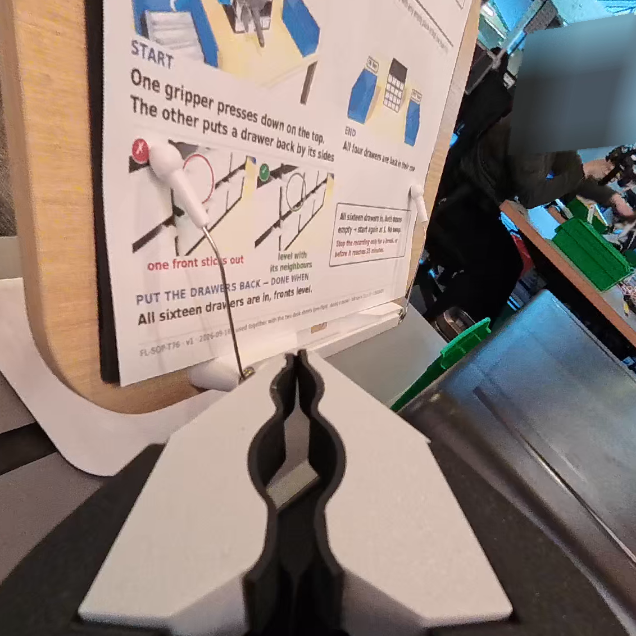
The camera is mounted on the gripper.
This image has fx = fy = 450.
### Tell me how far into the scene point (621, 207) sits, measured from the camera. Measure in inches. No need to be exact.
Roughly 99 in from the viewpoint.

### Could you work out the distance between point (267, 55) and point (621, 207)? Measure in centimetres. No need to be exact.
I get 284 cm.

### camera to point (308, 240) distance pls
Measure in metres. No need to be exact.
0.25 m or so.

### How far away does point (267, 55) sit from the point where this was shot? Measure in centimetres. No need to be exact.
Estimated at 19 cm.

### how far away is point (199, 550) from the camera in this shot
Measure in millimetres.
Somewhere near 66 mm.

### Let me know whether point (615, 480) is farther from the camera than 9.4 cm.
yes

